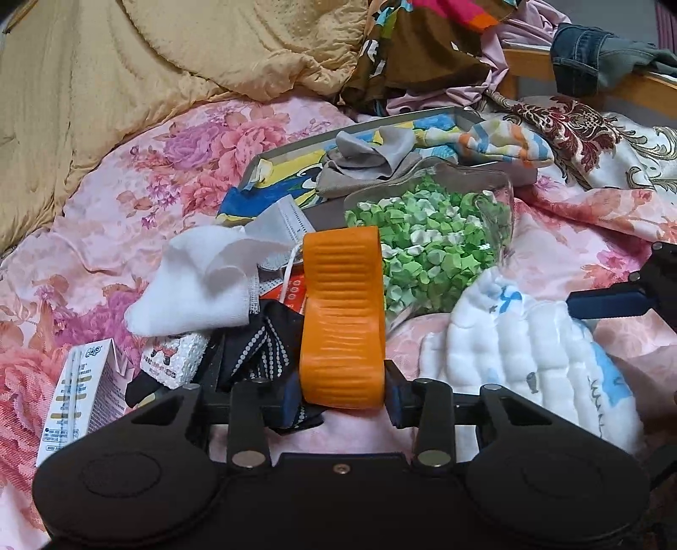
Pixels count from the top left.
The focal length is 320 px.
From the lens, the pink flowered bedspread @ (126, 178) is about 46.2 centimetres away.
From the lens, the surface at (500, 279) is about 16.8 centimetres away.
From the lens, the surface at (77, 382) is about 16.4 centimetres away.
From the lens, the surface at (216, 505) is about 4.4 centimetres away.
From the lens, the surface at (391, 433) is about 15.8 centimetres away.
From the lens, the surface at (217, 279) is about 15.2 centimetres away.
